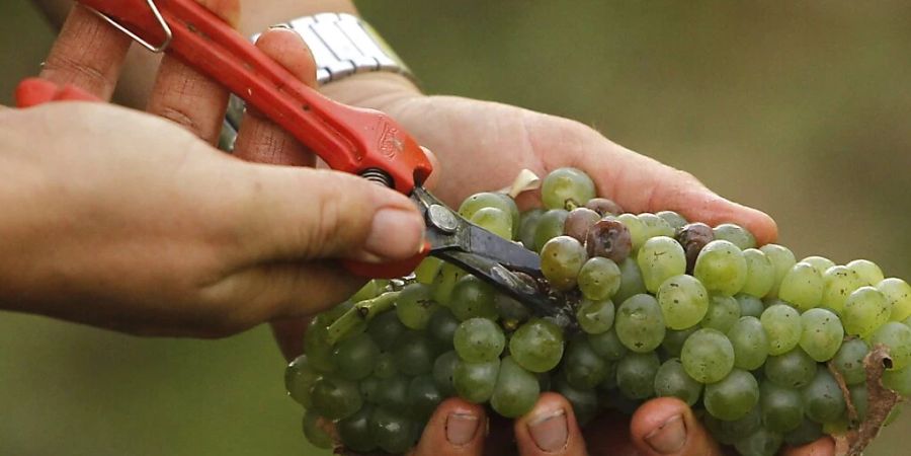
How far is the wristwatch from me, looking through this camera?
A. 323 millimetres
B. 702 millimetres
B

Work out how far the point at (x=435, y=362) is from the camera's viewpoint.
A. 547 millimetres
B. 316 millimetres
A

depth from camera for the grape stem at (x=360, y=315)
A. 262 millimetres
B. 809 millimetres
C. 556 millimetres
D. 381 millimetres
C

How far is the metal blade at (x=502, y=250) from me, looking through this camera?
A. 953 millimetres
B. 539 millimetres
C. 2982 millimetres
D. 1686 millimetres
B

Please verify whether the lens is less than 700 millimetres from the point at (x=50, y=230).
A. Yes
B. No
A

